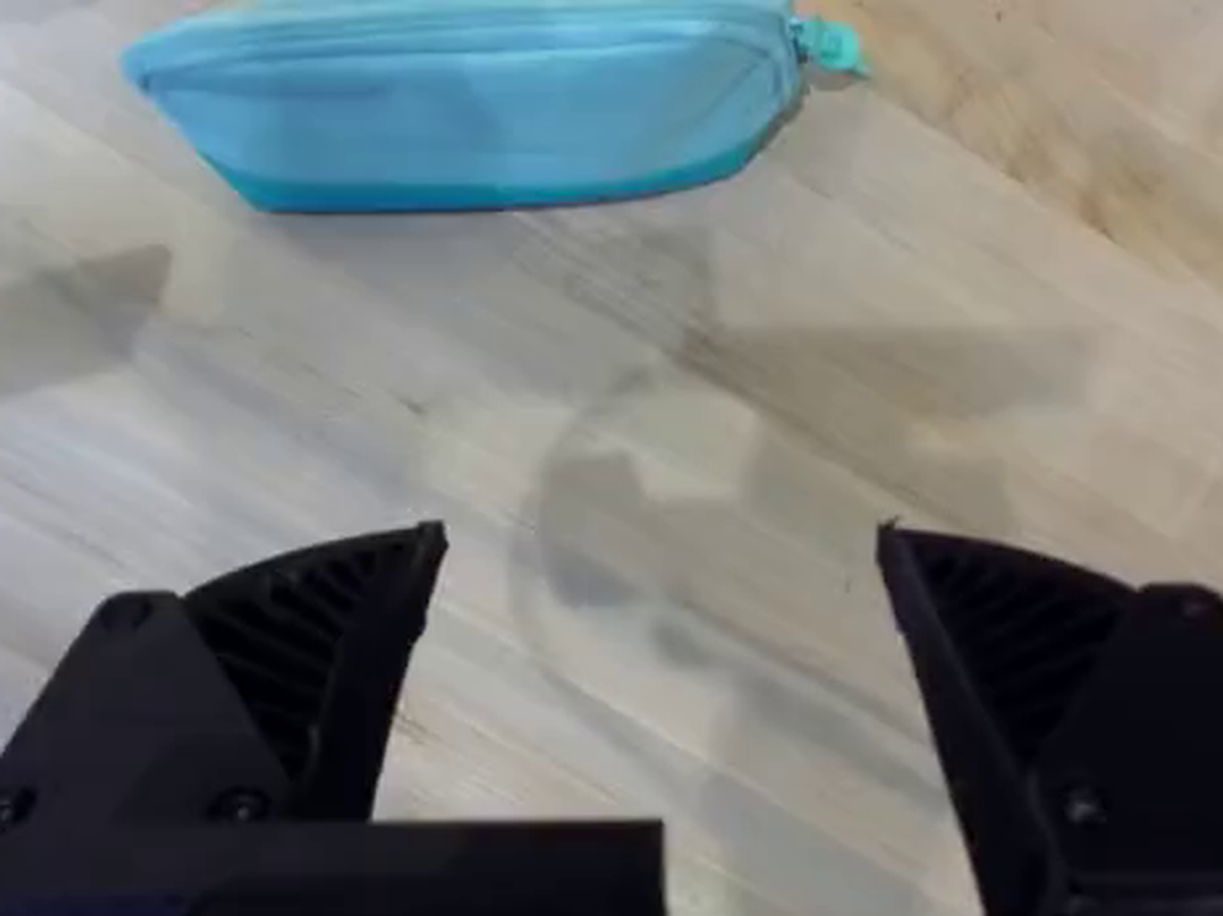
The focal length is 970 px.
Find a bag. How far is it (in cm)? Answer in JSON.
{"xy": [356, 104], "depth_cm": 32.5}
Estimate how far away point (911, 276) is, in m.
0.40
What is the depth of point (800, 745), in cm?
43.0
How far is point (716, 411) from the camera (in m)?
0.41
